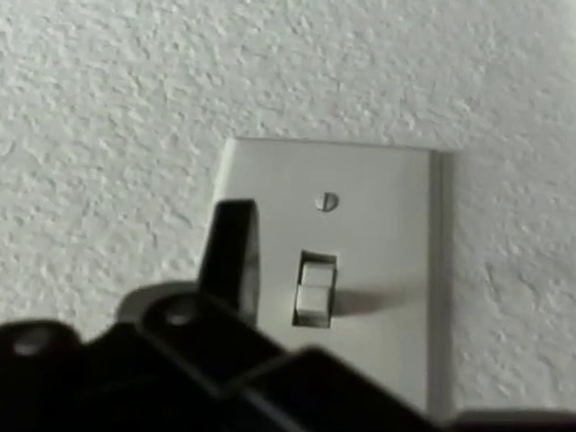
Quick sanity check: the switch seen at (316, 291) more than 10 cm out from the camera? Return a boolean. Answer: True
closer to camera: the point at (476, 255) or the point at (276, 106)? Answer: The point at (476, 255).
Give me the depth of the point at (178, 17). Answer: 31.1 cm.
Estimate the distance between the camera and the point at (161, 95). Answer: 28.6 cm.
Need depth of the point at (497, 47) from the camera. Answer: 29.5 cm.
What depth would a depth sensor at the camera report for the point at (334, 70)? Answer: 29.1 cm.
